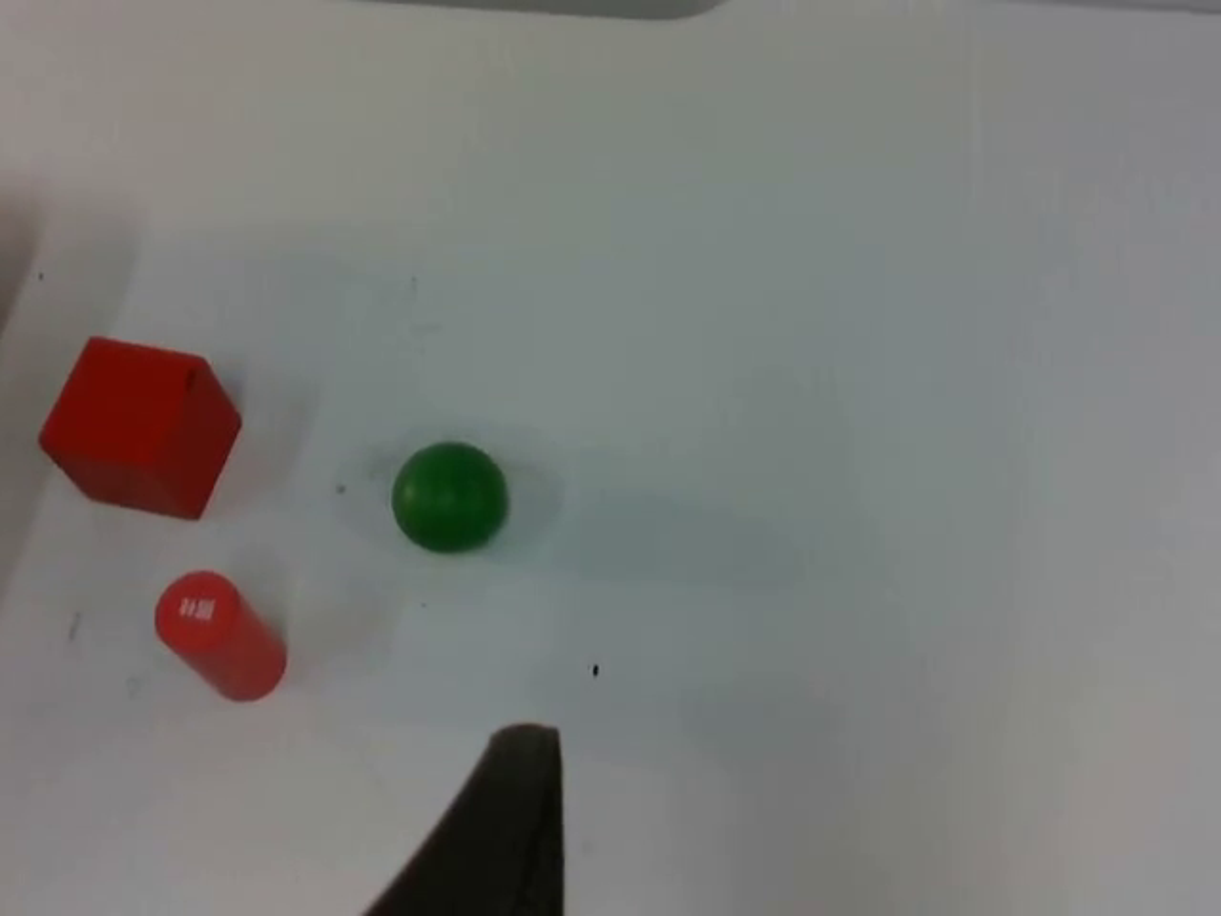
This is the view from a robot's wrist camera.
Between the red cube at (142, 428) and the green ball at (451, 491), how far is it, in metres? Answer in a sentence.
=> That's roughly 0.118 m.
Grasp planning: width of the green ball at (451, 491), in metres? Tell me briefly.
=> Approximately 0.044 m.
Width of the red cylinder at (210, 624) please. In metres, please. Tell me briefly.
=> Close to 0.027 m.
